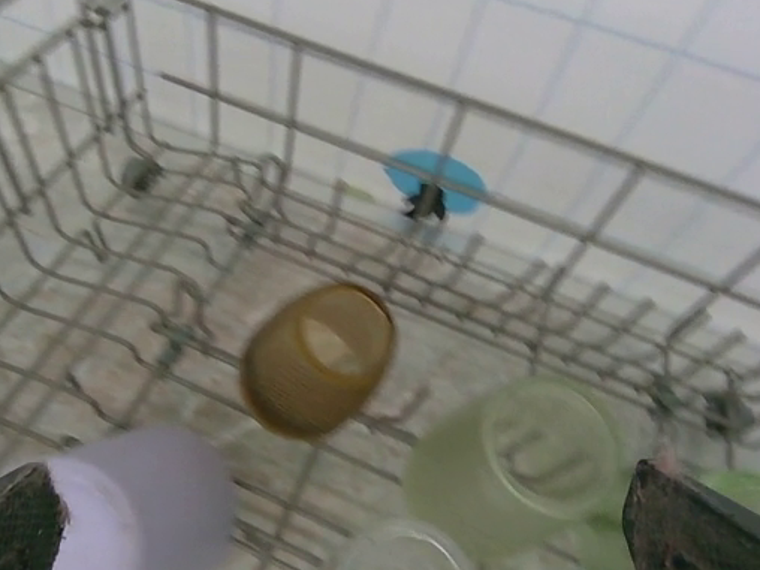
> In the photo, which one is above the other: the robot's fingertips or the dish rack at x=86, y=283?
the dish rack at x=86, y=283
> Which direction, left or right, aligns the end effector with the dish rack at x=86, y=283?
left
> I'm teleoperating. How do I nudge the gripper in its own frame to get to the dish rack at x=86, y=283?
left: 7.1 inches, down: 4.5 inches, forward: 12.1 inches
